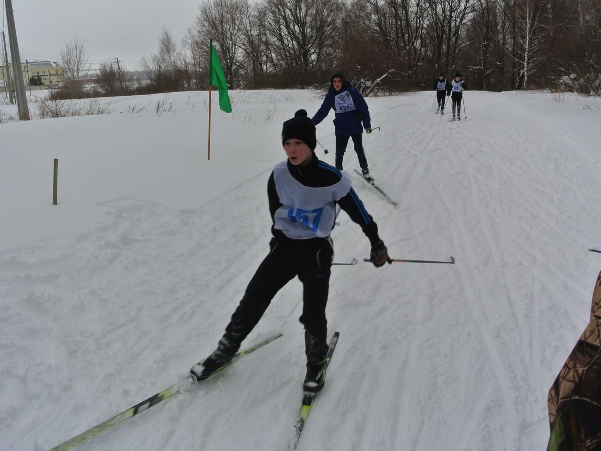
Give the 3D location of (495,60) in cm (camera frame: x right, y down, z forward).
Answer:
(2094, -1767, 4365)

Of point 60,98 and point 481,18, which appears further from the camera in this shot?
point 481,18

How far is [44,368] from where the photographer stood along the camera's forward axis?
3.05 m

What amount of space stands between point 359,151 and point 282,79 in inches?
1225

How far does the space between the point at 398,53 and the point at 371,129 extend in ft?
96.3

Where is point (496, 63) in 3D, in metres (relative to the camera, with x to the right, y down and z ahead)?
(20.42, -16.80, 42.34)

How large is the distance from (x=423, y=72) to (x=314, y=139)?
126 feet

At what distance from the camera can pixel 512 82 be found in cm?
4100

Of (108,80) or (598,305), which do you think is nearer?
(598,305)

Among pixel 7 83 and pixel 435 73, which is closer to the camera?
pixel 7 83

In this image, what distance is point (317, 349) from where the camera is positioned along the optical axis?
2853 mm

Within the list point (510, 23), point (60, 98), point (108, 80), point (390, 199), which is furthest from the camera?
point (510, 23)

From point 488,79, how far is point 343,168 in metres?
44.2

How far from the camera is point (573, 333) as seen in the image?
3418mm

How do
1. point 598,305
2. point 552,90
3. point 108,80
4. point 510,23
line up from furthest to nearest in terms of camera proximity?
1. point 510,23
2. point 108,80
3. point 552,90
4. point 598,305

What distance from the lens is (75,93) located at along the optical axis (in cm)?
2431

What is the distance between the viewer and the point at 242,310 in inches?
114

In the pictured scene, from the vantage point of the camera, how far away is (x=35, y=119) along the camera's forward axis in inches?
481

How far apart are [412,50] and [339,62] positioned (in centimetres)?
1280

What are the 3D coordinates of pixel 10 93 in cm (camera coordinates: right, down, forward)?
(-1674, -758, 2320)

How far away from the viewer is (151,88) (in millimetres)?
33959

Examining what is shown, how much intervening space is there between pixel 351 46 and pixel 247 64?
59.8 ft

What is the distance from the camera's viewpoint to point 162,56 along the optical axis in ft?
155
